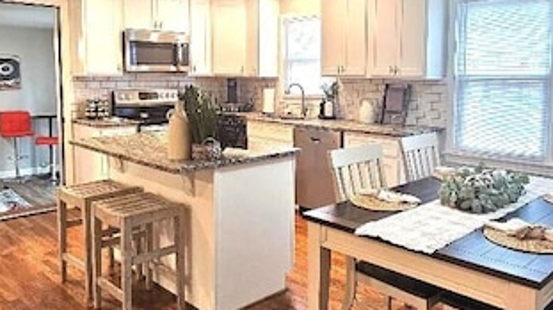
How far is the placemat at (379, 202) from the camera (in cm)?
234.8
